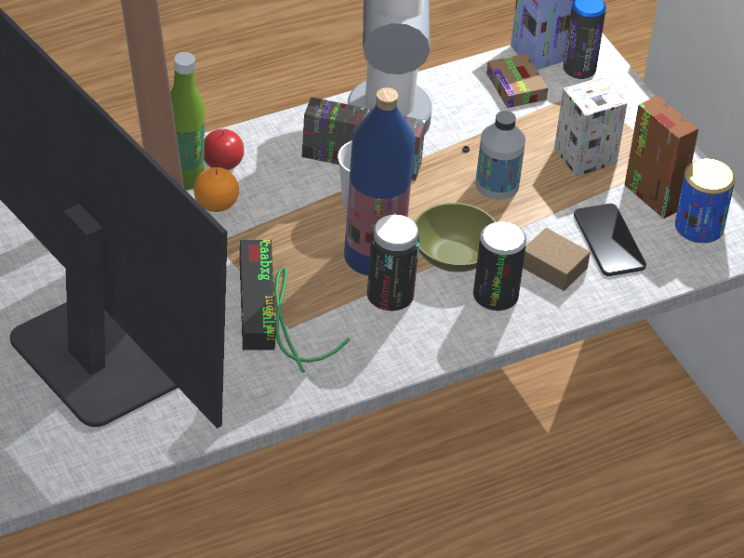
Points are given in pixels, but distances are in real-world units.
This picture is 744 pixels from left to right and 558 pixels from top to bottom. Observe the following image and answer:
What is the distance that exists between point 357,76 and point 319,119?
3.907ft

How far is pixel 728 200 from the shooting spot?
3.84m

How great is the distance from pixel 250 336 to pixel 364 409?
18.9 centimetres

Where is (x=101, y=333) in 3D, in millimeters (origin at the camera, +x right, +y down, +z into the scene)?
(-369, 74, 3570)

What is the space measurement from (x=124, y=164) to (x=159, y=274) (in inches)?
6.08

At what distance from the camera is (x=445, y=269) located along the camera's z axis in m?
3.77

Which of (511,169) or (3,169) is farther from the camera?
(511,169)

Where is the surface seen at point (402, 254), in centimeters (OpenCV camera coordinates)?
(4.2, -3.4, 366.0)

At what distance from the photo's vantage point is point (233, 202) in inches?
151.53

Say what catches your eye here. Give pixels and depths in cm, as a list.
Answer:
- bowl (452, 235): 385.4 cm
- bottle (500, 158): 386.3 cm

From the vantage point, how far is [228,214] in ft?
12.69

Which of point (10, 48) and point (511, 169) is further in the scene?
point (511, 169)

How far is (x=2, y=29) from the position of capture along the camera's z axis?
3432mm

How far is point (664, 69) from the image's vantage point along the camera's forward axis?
4337 millimetres

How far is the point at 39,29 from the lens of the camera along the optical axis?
512.3cm

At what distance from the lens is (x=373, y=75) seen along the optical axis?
394.1cm

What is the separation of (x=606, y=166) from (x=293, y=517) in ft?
2.64

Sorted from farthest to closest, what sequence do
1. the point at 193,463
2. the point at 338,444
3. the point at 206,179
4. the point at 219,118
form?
the point at 219,118
the point at 338,444
the point at 206,179
the point at 193,463
